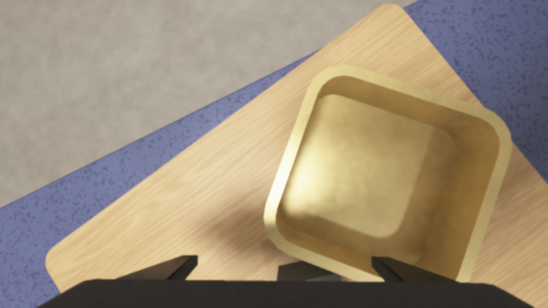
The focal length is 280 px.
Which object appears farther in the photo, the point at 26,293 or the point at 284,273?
the point at 26,293

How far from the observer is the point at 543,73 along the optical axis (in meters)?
0.205

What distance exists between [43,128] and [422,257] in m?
1.479

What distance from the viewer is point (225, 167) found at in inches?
8.51

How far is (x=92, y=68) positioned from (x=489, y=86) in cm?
138.8

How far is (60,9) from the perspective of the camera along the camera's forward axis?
1206 mm

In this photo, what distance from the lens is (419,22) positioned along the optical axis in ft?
0.698

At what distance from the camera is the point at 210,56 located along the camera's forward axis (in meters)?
1.150

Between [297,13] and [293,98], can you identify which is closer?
[293,98]

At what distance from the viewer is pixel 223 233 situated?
0.213 meters

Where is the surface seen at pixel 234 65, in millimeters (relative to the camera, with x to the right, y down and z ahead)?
(-164, -365, 1141)

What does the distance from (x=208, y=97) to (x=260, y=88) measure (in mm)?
976

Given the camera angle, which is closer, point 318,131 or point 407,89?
point 407,89

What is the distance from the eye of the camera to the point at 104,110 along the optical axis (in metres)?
1.167

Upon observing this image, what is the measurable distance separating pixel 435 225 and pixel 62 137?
4.623ft

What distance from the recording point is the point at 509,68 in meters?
0.207

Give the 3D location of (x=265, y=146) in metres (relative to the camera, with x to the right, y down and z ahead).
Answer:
(-0.006, -0.006, 0.215)
